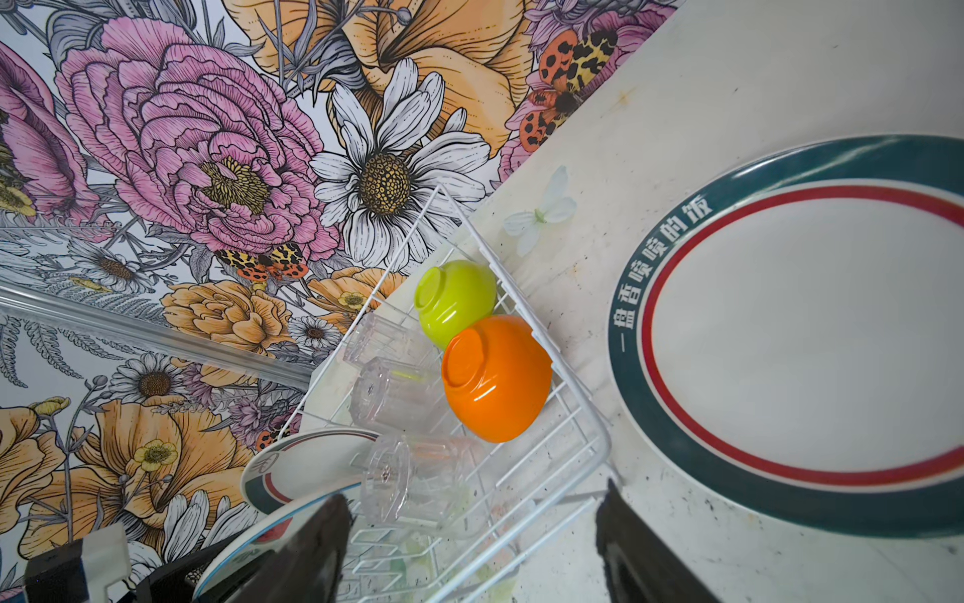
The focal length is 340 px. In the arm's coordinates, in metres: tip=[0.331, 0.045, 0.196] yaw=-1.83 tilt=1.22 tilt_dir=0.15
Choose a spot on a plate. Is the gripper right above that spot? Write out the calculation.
Plate: pixel (788, 325)
Going straight down, the gripper lands at: (702, 530)
Error right in the picture: about 0.081 m
Error up in the picture: about 0.093 m
Picture right, in the arm's axes = (cos(yaw), sin(yaw)) = (cos(-1.83), sin(-1.83)) = (-0.256, -0.967)
Picture up, in the arm's axes = (-sin(yaw), cos(yaw)) = (0.967, -0.256)
Move = error right * picture right + error up * picture up = 0.081 * (-0.256, -0.967) + 0.093 * (0.967, -0.256) = (0.069, -0.102) m
Target = tip + move = (0.331, 0.045) + (0.069, -0.102) = (0.400, -0.057) m
Distance to move = sqrt(0.069^2 + (-0.102)^2) = 0.123 m
Lined up (within 0.02 m)? 0.123 >= 0.02, so no
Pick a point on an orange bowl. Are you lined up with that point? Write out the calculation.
Orange bowl: pixel (497, 365)
Going straight down, the gripper lands at: (702, 530)
Error right in the picture: about -0.093 m
Error up in the picture: about 0.111 m
Picture right, in the arm's axes = (cos(yaw), sin(yaw)) = (cos(-1.83), sin(-1.83)) = (-0.256, -0.967)
Picture up, in the arm's axes = (-sin(yaw), cos(yaw)) = (0.967, -0.256)
Move = error right * picture right + error up * picture up = -0.093 * (-0.256, -0.967) + 0.111 * (0.967, -0.256) = (0.131, 0.062) m
Target = tip + move = (0.331, 0.045) + (0.131, 0.062) = (0.462, 0.107) m
Distance to move = sqrt(0.131^2 + 0.062^2) = 0.145 m
Lined up (within 0.02 m)? 0.145 >= 0.02, so no
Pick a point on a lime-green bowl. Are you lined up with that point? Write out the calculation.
Lime-green bowl: pixel (457, 287)
Going straight down, the gripper lands at: (702, 530)
Error right in the picture: about -0.144 m
Error up in the picture: about 0.214 m
Picture right, in the arm's axes = (cos(yaw), sin(yaw)) = (cos(-1.83), sin(-1.83)) = (-0.256, -0.967)
Picture up, in the arm's axes = (-sin(yaw), cos(yaw)) = (0.967, -0.256)
Move = error right * picture right + error up * picture up = -0.144 * (-0.256, -0.967) + 0.214 * (0.967, -0.256) = (0.244, 0.084) m
Target = tip + move = (0.331, 0.045) + (0.244, 0.084) = (0.575, 0.129) m
Distance to move = sqrt(0.244^2 + 0.084^2) = 0.258 m
Lined up (within 0.02 m)? 0.258 >= 0.02, so no
